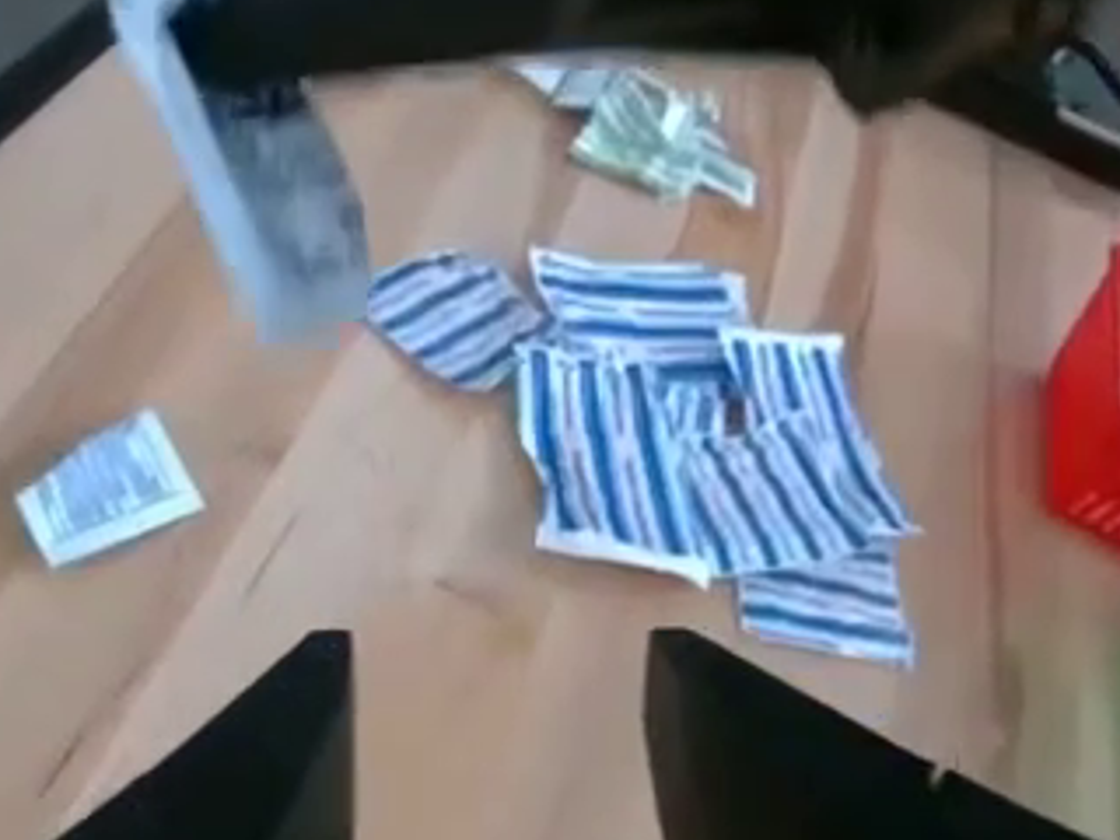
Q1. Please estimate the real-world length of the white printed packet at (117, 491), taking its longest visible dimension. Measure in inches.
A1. 1.8 inches

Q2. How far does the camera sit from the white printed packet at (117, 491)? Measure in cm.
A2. 30.7 centimetres

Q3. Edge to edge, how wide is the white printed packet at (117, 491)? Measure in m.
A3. 0.031 metres

